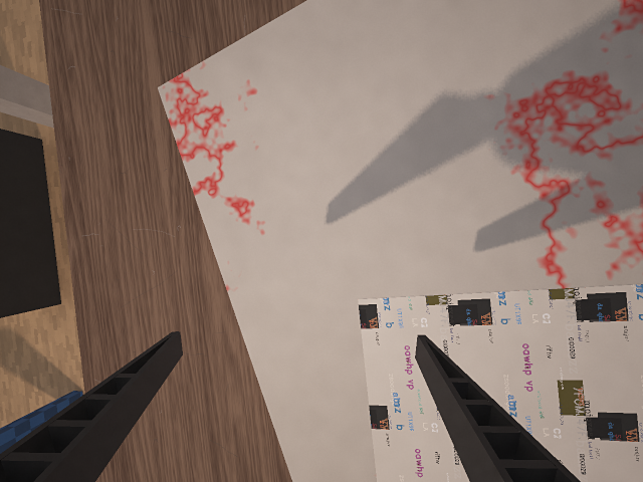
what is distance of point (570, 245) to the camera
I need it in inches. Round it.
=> 7 in
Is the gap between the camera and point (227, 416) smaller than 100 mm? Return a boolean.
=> false
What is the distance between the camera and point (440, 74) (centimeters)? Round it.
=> 19 cm
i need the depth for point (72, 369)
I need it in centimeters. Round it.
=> 129 cm
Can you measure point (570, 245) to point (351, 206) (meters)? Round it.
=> 0.14 m
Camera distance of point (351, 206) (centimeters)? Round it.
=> 21 cm
